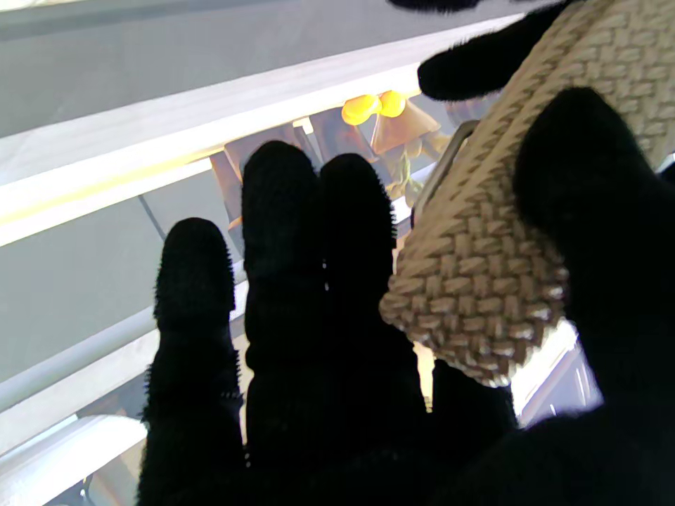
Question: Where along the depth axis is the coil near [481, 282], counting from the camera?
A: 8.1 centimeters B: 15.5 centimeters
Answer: A

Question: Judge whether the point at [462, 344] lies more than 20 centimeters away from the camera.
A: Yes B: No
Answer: B

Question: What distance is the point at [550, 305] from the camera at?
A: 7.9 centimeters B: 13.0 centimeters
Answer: A

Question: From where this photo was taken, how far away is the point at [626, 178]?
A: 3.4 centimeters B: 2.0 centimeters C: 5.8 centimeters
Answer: C

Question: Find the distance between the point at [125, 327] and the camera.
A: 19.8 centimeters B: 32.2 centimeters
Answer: B

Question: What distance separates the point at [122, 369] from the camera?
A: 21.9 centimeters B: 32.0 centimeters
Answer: B

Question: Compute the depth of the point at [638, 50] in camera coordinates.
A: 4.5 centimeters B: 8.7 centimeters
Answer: B

